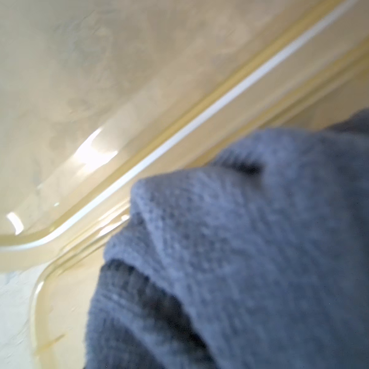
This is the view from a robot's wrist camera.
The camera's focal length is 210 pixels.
Q1. The surface at (355, 69) or the surface at (12, 143), farther from camera?
A1. I'd go with the surface at (12, 143).

Q2. what is distance of the surface at (62, 341) to the camera
No need to be exact.
A2. Roughly 0.15 metres.

Q3. Of the surface at (227, 73) and the surface at (16, 162), which sits deeper in the scene?
A3. The surface at (16, 162), it's more distant.

Q4. Distance of the surface at (130, 132) relative to the surface at (12, 143)? No need to be exact.
A4. My estimate is 0.15 metres.

Q5. Seen from the camera, which is farther off, the surface at (26, 157) or the surface at (130, 132)?
A5. Looks like the surface at (26, 157).

Q6. Checking: how far is the surface at (227, 73) from the surface at (355, 69)? No need to be exact.
A6. Roughly 0.06 metres.

